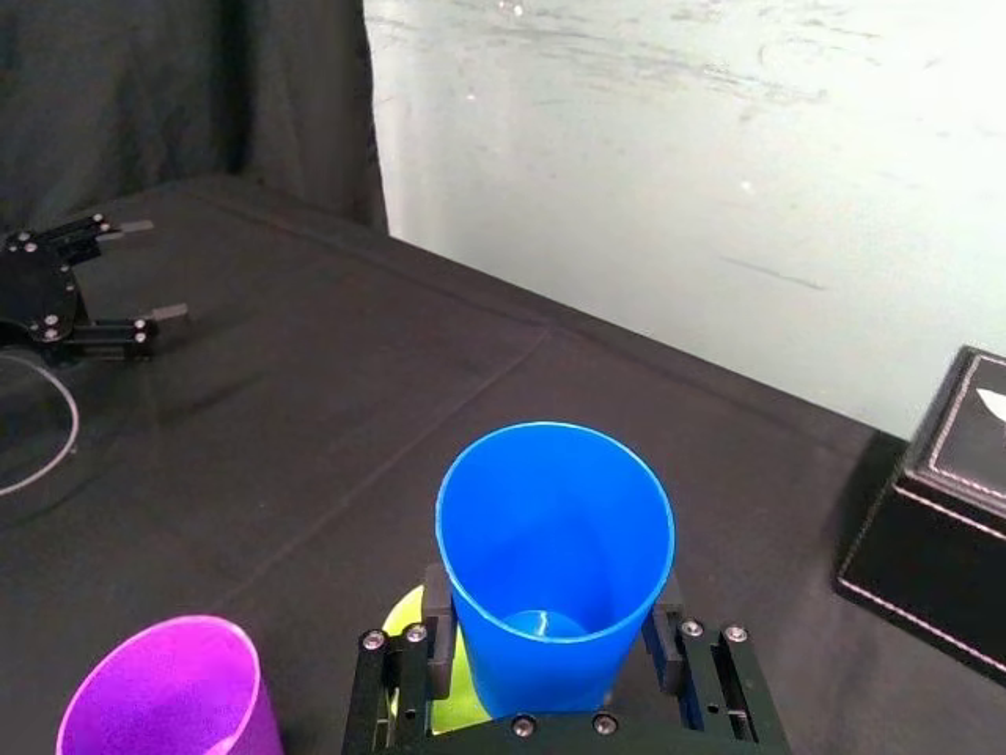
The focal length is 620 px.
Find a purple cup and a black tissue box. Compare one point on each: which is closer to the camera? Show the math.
Purple cup: at (179, 691), depth ≈ 24.9 cm
Black tissue box: at (923, 565), depth ≈ 28.9 cm
Comparison: 24.9 < 28.9
Answer: purple cup
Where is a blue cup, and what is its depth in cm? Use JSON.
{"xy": [554, 518], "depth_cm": 18.3}
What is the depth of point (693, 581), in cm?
33.9
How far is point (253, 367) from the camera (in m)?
0.494
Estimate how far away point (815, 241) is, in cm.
64.8
